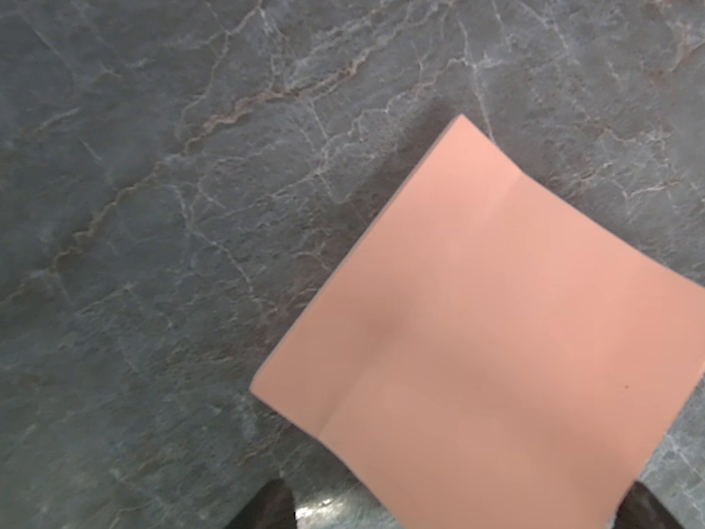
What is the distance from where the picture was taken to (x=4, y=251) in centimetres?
12.0

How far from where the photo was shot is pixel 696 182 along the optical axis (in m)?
0.12

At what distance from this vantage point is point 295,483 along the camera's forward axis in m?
0.12

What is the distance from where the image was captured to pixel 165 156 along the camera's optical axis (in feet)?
0.39

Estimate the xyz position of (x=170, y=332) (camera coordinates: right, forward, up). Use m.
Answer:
(-0.041, 0.122, -0.014)

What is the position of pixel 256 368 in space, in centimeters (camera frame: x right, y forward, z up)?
(-2.2, 12.3, -2.3)

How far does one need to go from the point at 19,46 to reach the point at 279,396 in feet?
0.30

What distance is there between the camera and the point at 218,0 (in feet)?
0.38

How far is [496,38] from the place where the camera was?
11.6cm

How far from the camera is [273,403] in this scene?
123 mm

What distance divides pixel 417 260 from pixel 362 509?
0.205ft

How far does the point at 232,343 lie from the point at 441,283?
0.05 meters

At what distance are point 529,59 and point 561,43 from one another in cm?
1.0

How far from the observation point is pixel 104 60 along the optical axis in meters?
0.12

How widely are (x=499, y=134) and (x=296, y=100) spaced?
2.05 inches

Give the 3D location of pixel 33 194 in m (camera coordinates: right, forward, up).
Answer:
(-0.068, 0.119, 0.015)

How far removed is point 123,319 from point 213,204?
31mm

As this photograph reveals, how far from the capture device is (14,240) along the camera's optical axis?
4.73 inches
